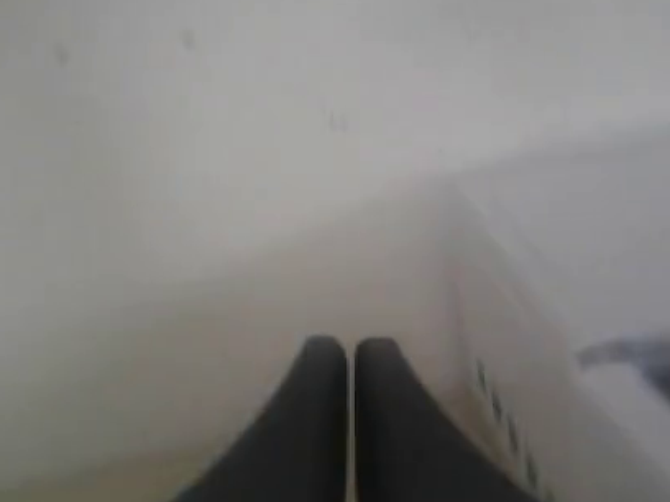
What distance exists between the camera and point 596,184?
2.044 ft

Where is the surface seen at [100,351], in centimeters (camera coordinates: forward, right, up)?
(68.5, -19.5, -8.4)

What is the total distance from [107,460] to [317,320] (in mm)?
229

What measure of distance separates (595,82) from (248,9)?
28.5 centimetres

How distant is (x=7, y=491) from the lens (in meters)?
0.740

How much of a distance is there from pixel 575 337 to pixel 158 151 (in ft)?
1.112

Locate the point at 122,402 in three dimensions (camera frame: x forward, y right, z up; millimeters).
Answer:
(709, -182, -130)

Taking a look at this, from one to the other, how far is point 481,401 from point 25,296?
384 mm

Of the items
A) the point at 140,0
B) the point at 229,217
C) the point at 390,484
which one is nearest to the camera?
the point at 390,484

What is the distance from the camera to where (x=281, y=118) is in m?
0.615

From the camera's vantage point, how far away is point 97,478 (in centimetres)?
74.1

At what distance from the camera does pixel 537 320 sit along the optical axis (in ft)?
1.539

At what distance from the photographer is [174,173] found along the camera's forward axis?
0.623 meters

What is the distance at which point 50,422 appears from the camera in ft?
2.334

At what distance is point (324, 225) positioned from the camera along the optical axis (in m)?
0.655

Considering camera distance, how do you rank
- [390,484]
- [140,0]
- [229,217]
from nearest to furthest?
[390,484] < [140,0] < [229,217]

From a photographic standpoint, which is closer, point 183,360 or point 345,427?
point 345,427

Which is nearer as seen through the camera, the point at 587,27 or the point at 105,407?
the point at 587,27

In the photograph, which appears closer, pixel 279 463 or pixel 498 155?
pixel 279 463

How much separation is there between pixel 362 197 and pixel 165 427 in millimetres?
273

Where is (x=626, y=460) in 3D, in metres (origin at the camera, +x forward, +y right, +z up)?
(0.382, 0.137, -0.098)

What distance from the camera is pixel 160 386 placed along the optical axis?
70.6 cm

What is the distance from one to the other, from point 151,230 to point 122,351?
4.53 inches
